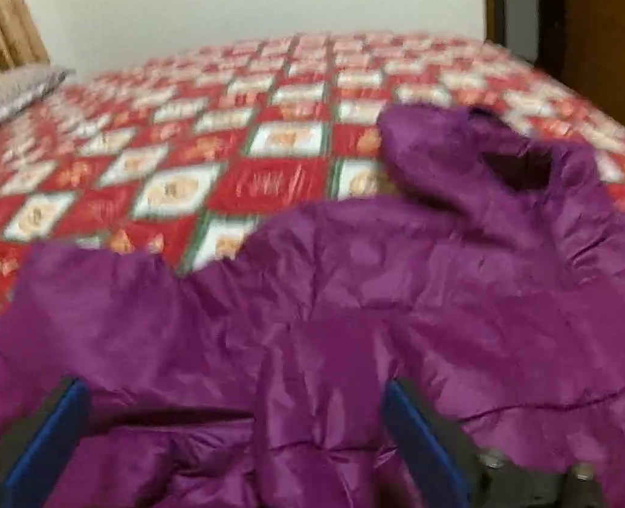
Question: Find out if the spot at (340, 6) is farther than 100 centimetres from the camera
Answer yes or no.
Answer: yes

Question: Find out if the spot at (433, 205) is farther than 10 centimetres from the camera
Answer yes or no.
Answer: yes

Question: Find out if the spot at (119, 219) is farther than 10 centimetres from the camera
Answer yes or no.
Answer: yes

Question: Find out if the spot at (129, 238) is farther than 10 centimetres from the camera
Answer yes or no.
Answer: yes

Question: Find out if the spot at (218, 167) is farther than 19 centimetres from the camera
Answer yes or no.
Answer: yes

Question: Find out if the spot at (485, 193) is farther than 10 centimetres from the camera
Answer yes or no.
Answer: yes

